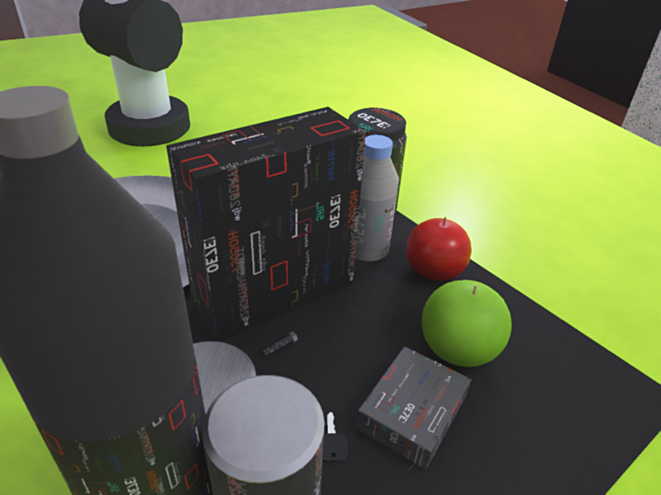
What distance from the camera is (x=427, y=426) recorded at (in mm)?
421

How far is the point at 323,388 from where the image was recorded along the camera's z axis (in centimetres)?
47.8

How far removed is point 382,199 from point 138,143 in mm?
433

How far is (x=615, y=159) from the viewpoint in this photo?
84.3 centimetres

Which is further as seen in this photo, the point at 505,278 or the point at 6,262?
the point at 505,278

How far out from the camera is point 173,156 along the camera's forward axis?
429 millimetres

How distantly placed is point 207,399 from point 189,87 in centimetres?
73.4

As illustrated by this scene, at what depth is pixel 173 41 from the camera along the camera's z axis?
771mm

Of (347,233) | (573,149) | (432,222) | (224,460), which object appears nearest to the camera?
(224,460)

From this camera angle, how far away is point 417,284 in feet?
1.945

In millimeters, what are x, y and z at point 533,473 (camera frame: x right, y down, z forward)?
(160, 178, 423)

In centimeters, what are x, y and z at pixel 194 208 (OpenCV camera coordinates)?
(-10.9, -3.1, 42.8)

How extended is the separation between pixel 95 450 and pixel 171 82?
88.1cm

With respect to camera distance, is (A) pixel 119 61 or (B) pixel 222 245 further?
(A) pixel 119 61

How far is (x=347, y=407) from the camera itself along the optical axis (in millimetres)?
464

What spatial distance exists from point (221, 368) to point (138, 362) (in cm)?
21.0

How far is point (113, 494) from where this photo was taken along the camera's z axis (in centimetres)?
29.4
